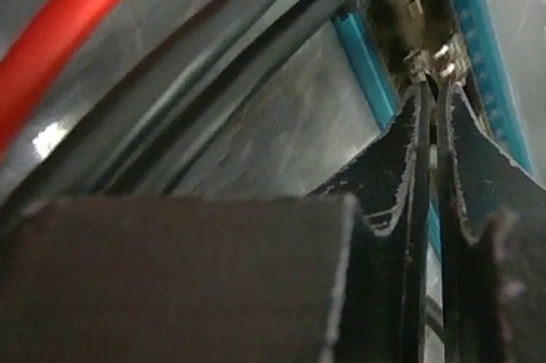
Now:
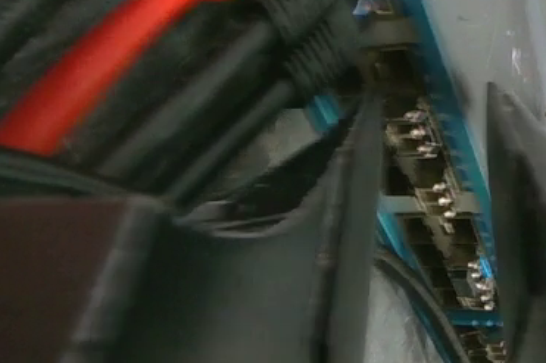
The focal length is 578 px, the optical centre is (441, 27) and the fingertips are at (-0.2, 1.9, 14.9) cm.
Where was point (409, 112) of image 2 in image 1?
[445, 46]
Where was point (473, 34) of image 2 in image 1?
out of view
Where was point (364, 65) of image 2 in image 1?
[397, 4]
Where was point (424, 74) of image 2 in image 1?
[460, 10]
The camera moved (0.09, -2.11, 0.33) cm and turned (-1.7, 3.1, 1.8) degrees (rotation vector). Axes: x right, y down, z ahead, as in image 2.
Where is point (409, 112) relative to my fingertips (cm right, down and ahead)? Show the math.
Match in image 1: (445, 46)
Lens distortion: small
Corrected for the turn = (445, 46) rotated by (1.7, -3.1, -1.8) degrees = (414, 29)
Shift in y = 29 - 112 = -83 px
Pixels from centre = 29 - 27 = 2 px
Depth = (focal length * move down - pixels from centre * move ahead) / shift = (578 * (-2.11) - 2 * 0.33) / (-83) = (-1219.58 - 0.66) / (-83) = -1220.24 / (-83) = 14.7 cm
Right of the camera = (x - centre x) * depth / focal length = (409 - 441) * 14.7 / 578 = -0.8 cm
Down from the camera = (y - centre y) * depth / focal length = (112 - 27) * 14.7 / 578 = 2.2 cm
Offset = (right, down, depth) - fingertips = (-0.8, 2.2, 14.7) - (-0.2, 1.9, 14.9) = (-0.6, 0.3, -0.2) cm
Between the fingers? yes
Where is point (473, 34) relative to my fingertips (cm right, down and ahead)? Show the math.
Match in image 1: out of view, so can't triangulate
Depth ~ 17.2 cm
Right of the camera = (x - centre x) * depth / focal length = (473 - 441) * 17.2 / 578 = 1.0 cm
Down from the camera = (y - centre y) * depth / focal length = (34 - 27) * 17.2 / 578 = 0.2 cm
Offset = (right, down, depth) - fingertips = (1.0, 0.2, 17.2) - (-0.2, 1.9, 14.9) = (1.2, -1.7, 2.3) cm
Between the fingers? no
